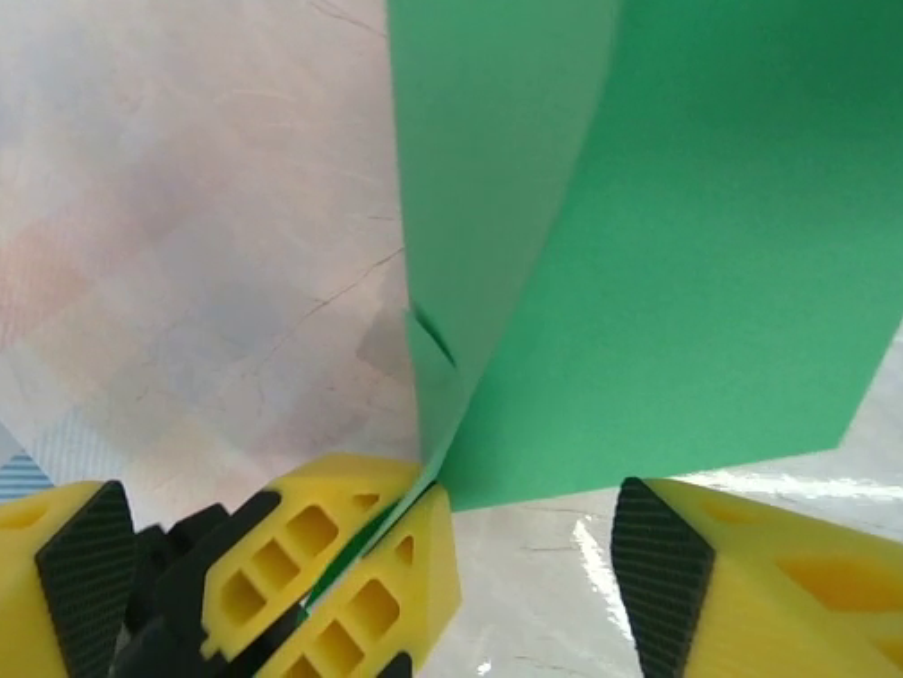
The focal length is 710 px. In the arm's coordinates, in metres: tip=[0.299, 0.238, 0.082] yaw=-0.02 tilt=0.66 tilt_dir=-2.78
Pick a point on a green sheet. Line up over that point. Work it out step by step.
Green sheet: at (669, 67)
Going straight down, the gripper lands at: (574, 248)
Error right in the picture ≈ 0.007 m
Error up in the picture ≈ 0.038 m
Picture right, in the arm's axes = (cos(yaw), sin(yaw)) = (cos(-0.02), sin(-0.02)) = (1.000, -0.020)
Picture up, in the arm's axes = (-sin(yaw), cos(yaw)) = (0.020, 1.000)
Move = error right · picture right + error up · picture up = 0.007 · (1.000, -0.020) + 0.038 · (0.020, 1.000) = (0.008, 0.038) m
New position = tip + move = (0.299, 0.238) + (0.008, 0.038) = (0.307, 0.276) m
Distance to move = √(0.008² + 0.038²) = 0.039 m
Lined up already (within 0.02 m)? 0.039 ≥ 0.02, so no
